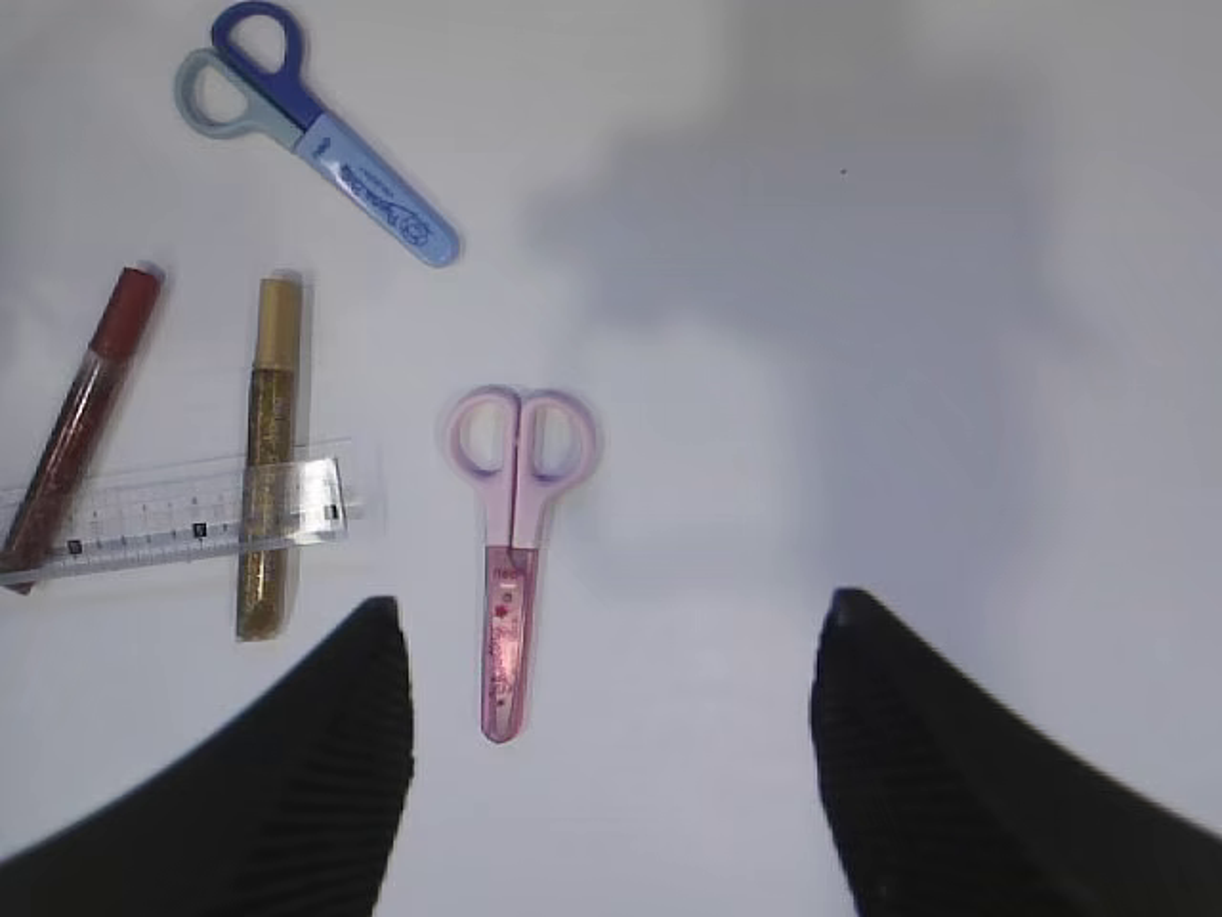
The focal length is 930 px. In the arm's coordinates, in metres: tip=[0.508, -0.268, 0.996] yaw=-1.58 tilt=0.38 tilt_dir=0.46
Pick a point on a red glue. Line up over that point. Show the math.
Red glue: at (86, 409)
Where the gripper would land: (700, 444)
Gap right in the picture ~ -0.224 m
Gap up in the picture ~ 0.011 m
Picture right, in the arm's axes = (cos(yaw), sin(yaw)) = (cos(-1.58), sin(-1.58)) = (-0.009, -1.000)
Picture up, in the arm's axes = (-sin(yaw), cos(yaw)) = (1.000, -0.009)
Move = gap right * picture right + gap up * picture up = -0.224 * (-0.009, -1.000) + 0.011 * (1.000, -0.009) = (0.013, 0.224) m
Goal = tip + move = (0.508, -0.268) + (0.013, 0.224) = (0.521, -0.044) m
Length of the move = sqrt(0.013**2 + 0.224**2) = 0.224 m
Lined up to begin with (within 0.02 m)? 0.224 >= 0.02, so no
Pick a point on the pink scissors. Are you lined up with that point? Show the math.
Pink scissors: at (512, 554)
Where the gripper would land: (700, 444)
Gap right in the picture ~ -0.065 m
Gap up in the picture ~ -0.039 m
Picture right, in the arm's axes = (cos(yaw), sin(yaw)) = (cos(-1.58), sin(-1.58)) = (-0.009, -1.000)
Picture up, in the arm's axes = (-sin(yaw), cos(yaw)) = (1.000, -0.009)
Move = gap right * picture right + gap up * picture up = -0.065 * (-0.009, -1.000) + (-0.039) * (1.000, -0.009) = (-0.038, 0.065) m
Goal = tip + move = (0.508, -0.268) + (-0.038, 0.065) = (0.470, -0.203) m
Length of the move = sqrt((-0.038)**2 + 0.065**2) = 0.075 m
Lined up (within 0.02 m)? 0.075 >= 0.02, so no
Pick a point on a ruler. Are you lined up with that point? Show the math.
Ruler: at (174, 512)
Where the gripper would land: (700, 444)
Gap right in the picture ~ -0.190 m
Gap up in the picture ~ -0.027 m
Picture right, in the arm's axes = (cos(yaw), sin(yaw)) = (cos(-1.58), sin(-1.58)) = (-0.009, -1.000)
Picture up, in the arm's axes = (-sin(yaw), cos(yaw)) = (1.000, -0.009)
Move = gap right * picture right + gap up * picture up = -0.190 * (-0.009, -1.000) + (-0.027) * (1.000, -0.009) = (-0.025, 0.190) m
Goal = tip + move = (0.508, -0.268) + (-0.025, 0.190) = (0.483, -0.078) m
Length of the move = sqrt((-0.025)**2 + 0.190**2) = 0.192 m
Lined up (within 0.02 m)? 0.192 >= 0.02, so no
